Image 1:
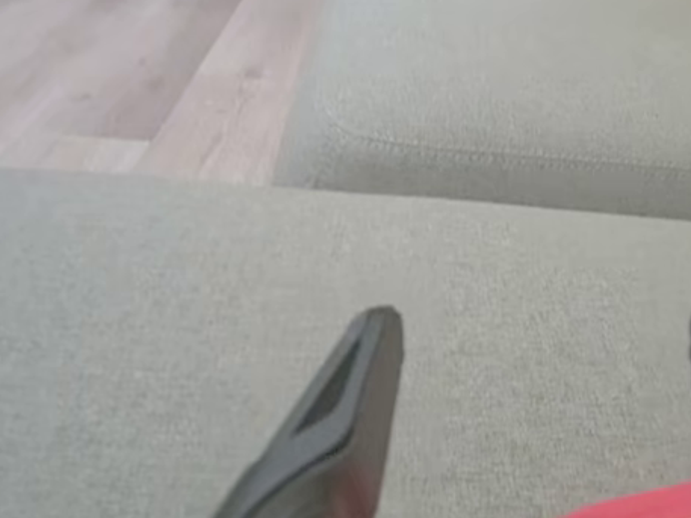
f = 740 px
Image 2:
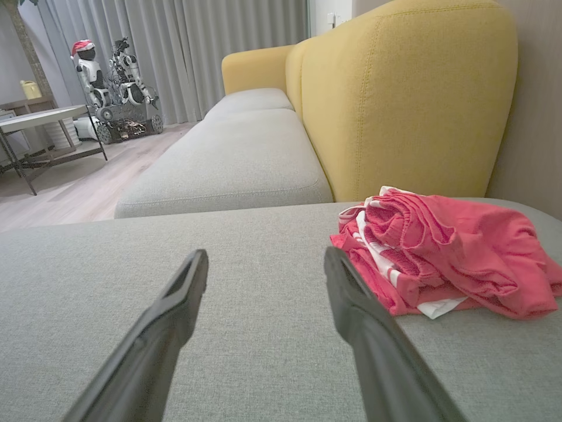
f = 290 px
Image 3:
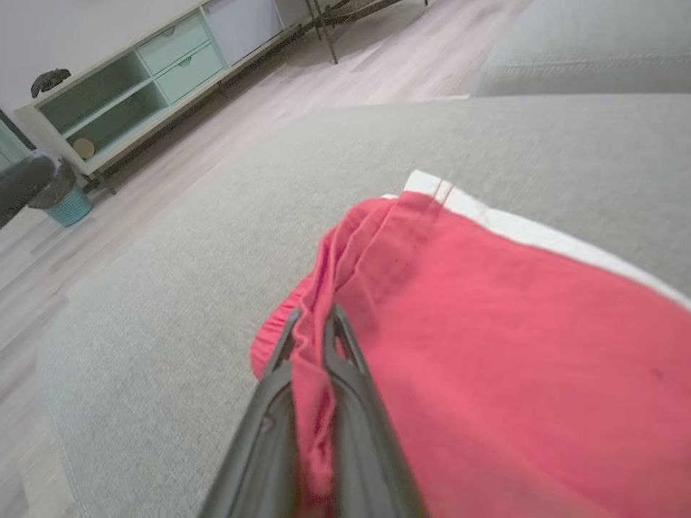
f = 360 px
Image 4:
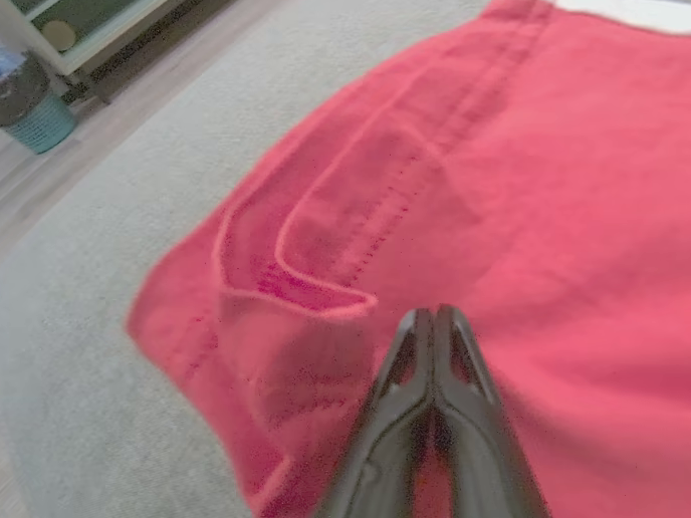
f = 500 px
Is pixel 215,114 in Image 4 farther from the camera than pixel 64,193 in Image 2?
No
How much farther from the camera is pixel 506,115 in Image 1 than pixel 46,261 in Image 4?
217 mm
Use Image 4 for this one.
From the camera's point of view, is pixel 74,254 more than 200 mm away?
Yes
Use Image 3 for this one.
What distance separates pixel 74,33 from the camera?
1930 mm
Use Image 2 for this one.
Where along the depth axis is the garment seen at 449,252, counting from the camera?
242 mm
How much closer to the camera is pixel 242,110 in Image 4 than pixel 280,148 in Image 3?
119 mm
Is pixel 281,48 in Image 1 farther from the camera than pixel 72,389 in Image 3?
Yes
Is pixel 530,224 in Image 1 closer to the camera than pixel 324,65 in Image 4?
No
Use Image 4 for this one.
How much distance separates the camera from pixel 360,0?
404 mm
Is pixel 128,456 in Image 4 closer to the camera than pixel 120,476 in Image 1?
Yes
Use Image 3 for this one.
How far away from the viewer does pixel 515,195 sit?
238 mm
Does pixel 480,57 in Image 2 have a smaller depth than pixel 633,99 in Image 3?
No
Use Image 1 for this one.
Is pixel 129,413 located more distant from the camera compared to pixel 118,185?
No
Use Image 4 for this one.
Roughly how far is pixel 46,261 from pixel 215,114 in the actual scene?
151 mm
